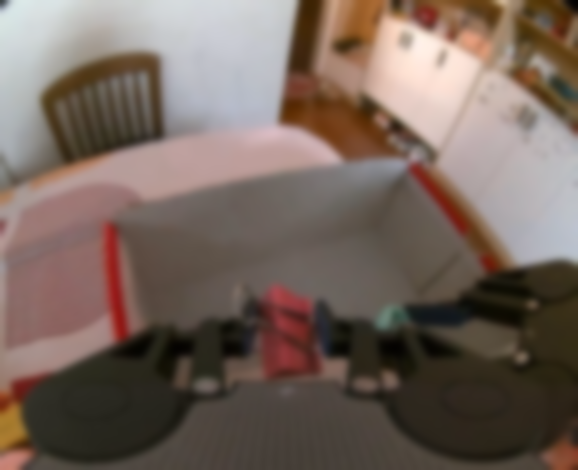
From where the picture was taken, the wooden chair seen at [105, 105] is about 743 millimeters away.
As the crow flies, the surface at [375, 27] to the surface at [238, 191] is 2569 millimeters.
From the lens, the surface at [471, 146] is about 1408 millimeters away.
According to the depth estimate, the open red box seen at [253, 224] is 234 millimeters from the camera.
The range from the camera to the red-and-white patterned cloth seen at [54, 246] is 236 millimeters.
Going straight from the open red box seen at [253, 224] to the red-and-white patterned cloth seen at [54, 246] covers 250 millimeters.
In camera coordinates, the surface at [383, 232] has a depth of 330 millimeters.
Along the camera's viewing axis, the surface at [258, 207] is 222 millimeters out.
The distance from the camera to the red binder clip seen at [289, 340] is 137 millimeters.
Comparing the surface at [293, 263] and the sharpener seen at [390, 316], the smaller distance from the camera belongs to the sharpener seen at [390, 316].
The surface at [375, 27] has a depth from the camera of 1751 millimeters.
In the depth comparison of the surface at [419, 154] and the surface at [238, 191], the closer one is the surface at [238, 191].
